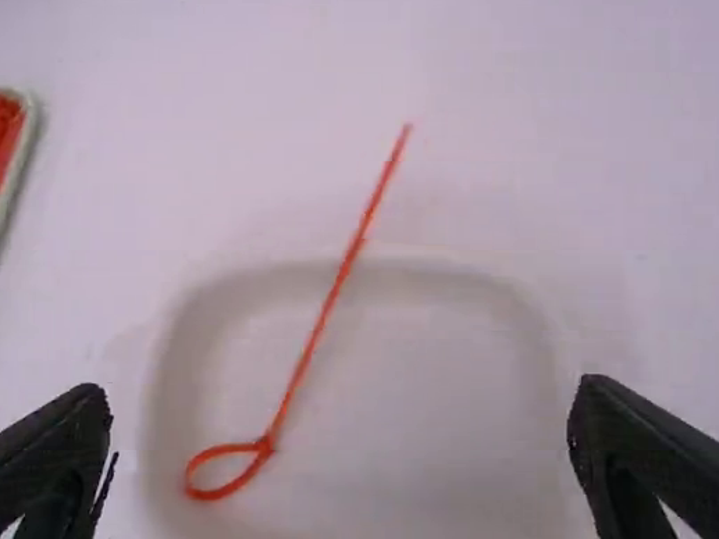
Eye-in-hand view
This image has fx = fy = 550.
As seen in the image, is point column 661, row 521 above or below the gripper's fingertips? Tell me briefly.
Point column 661, row 521 appears below the gripper's fingertips in the image.
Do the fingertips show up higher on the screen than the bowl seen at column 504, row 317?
No.
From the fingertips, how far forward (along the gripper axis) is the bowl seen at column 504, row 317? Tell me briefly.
14.2 centimetres.
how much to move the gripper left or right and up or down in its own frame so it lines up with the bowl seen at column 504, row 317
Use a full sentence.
The gripper should go 7.7 centimetres to the right and 8.6 centimetres down.
